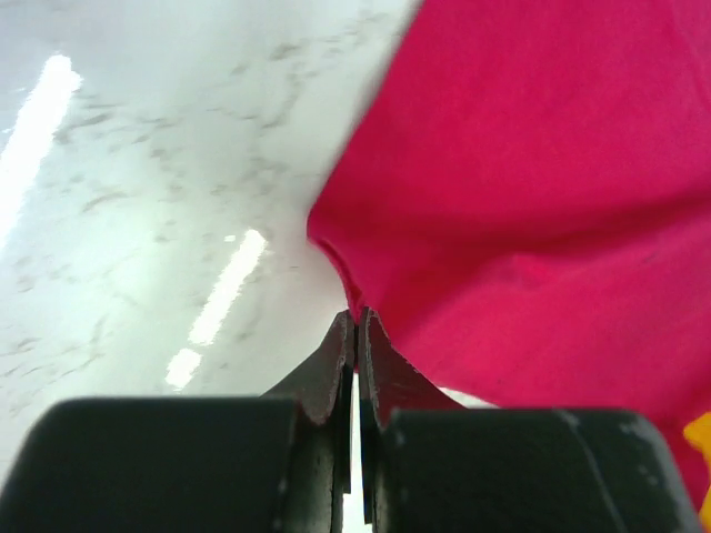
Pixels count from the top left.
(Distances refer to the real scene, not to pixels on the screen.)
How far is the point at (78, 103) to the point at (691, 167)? ~42.1 cm
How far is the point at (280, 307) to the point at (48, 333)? ~10.9 cm
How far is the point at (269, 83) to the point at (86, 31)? ~7.2 cm
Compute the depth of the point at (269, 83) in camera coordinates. ~19.9 cm
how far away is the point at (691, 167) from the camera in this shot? ~35.0 cm
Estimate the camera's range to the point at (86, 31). ~16.4 cm
